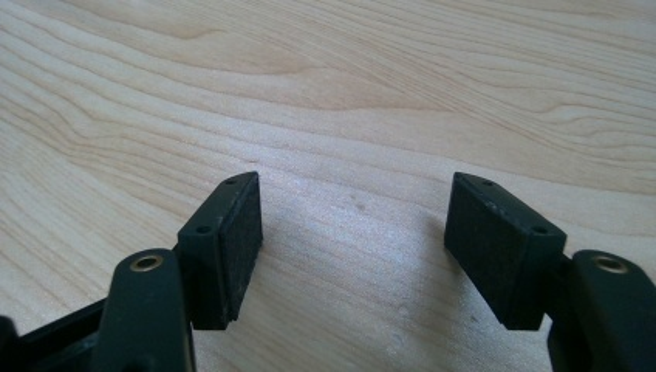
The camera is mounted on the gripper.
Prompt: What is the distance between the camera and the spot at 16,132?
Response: 0.129 m

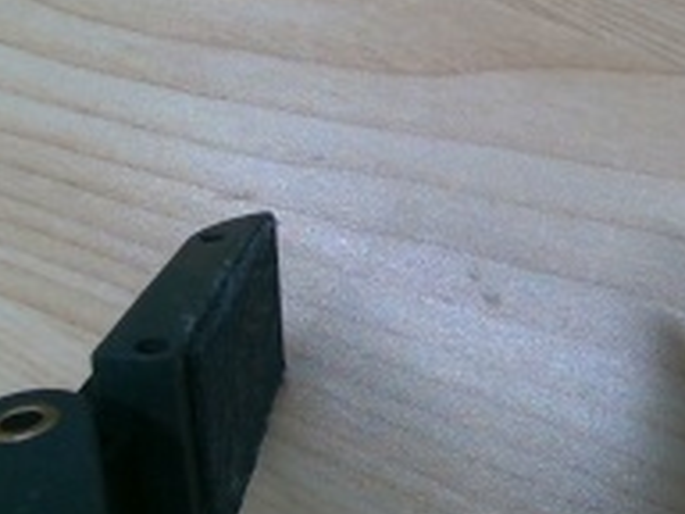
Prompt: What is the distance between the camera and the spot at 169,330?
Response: 0.070 m

